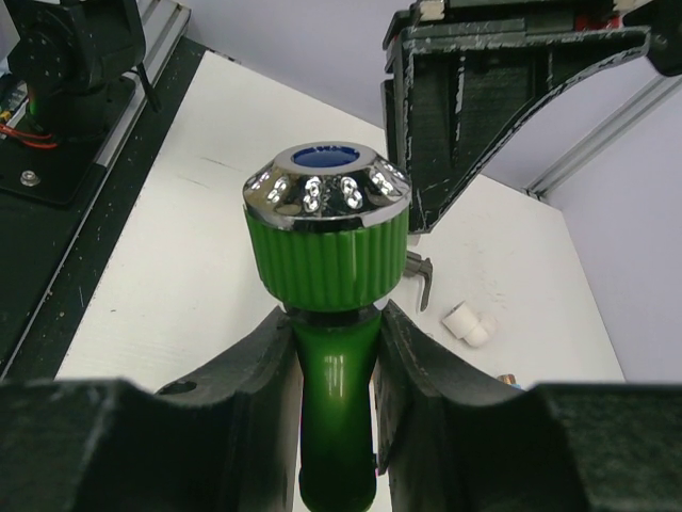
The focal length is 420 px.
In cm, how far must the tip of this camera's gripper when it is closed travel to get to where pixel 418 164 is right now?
8.0

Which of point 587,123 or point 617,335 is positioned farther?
point 587,123

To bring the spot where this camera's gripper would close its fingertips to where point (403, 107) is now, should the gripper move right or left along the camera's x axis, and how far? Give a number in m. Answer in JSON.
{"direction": "right", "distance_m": 0.027}

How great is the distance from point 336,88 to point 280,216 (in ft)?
2.24

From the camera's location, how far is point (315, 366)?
0.343 feet

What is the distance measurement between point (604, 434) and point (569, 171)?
2.953 feet

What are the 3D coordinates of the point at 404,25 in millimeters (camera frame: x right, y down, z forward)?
(27, -102, 179)

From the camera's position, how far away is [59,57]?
1.034 ft

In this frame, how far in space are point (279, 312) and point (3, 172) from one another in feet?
1.20

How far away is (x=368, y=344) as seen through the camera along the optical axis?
0.11 meters

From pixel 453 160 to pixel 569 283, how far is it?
60.2 centimetres

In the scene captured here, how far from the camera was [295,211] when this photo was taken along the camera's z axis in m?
0.08

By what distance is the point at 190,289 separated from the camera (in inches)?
15.09

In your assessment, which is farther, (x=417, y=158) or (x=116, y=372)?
(x=116, y=372)

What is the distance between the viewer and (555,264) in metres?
0.70

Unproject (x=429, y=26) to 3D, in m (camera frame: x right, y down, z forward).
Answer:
(0.034, -0.091, 0.160)

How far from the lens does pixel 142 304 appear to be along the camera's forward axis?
0.36 meters

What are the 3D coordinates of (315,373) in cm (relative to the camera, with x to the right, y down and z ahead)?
(-0.7, 2.8, 10.5)

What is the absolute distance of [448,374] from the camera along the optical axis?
3.18 inches

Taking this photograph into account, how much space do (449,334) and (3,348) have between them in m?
0.42

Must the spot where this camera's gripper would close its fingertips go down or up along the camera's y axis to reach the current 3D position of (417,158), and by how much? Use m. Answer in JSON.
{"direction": "up", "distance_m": 0.064}

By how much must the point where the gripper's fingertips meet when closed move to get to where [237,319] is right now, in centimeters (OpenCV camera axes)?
(-9.7, 3.7, 23.9)

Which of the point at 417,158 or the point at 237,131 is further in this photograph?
the point at 237,131

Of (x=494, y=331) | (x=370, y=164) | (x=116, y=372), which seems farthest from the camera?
(x=494, y=331)

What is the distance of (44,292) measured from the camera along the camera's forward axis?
327mm

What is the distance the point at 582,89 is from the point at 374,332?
76.5 cm

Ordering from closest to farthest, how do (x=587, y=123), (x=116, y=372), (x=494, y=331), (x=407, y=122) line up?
(x=407, y=122)
(x=116, y=372)
(x=494, y=331)
(x=587, y=123)
